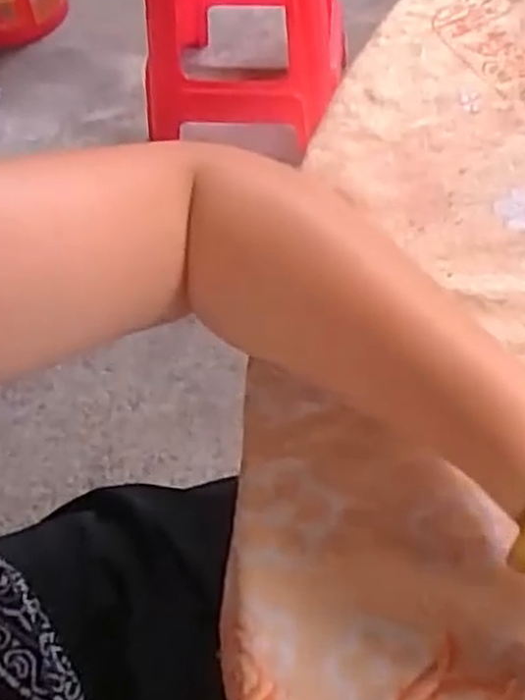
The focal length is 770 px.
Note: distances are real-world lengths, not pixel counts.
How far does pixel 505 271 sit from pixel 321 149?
122 mm

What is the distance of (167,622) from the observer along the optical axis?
0.53 meters

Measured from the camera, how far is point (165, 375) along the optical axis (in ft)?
4.01

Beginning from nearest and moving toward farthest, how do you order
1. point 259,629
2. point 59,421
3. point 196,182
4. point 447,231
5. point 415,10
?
point 259,629, point 196,182, point 447,231, point 415,10, point 59,421

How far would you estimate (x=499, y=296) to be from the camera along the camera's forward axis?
0.36m

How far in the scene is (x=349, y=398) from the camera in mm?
302

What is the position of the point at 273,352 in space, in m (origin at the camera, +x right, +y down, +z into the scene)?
(0.004, 0.001, 0.325)

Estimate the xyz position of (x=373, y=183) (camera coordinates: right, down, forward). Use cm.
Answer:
(5.9, -8.8, 40.4)

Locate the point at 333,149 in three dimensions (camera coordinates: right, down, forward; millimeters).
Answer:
(39, -110, 417)

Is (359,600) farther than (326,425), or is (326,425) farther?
(326,425)

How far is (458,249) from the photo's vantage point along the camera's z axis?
0.38m

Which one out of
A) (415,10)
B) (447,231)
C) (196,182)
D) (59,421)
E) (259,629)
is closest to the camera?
(259,629)

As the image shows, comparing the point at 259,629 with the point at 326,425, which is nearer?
the point at 259,629

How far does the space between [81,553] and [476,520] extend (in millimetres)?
334

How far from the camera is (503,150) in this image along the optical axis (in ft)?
1.33

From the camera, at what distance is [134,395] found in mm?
1211

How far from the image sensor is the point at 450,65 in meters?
0.45

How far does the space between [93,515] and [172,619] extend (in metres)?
0.10

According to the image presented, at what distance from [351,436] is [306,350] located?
4.5 centimetres

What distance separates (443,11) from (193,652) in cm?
44.5

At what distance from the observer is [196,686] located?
534 mm

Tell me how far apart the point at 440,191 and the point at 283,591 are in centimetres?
21.1

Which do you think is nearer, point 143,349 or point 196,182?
point 196,182
